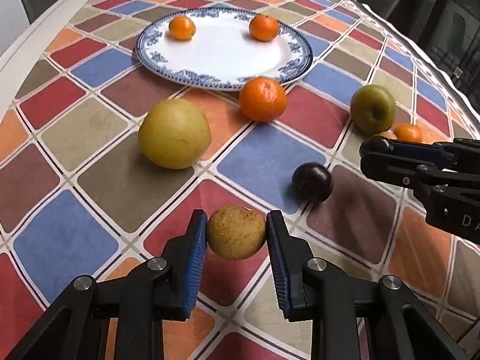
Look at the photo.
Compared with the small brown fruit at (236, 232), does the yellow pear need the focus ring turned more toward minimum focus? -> no
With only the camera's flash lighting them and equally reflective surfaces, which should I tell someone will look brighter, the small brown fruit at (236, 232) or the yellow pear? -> the small brown fruit
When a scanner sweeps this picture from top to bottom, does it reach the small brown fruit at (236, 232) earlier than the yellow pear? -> no
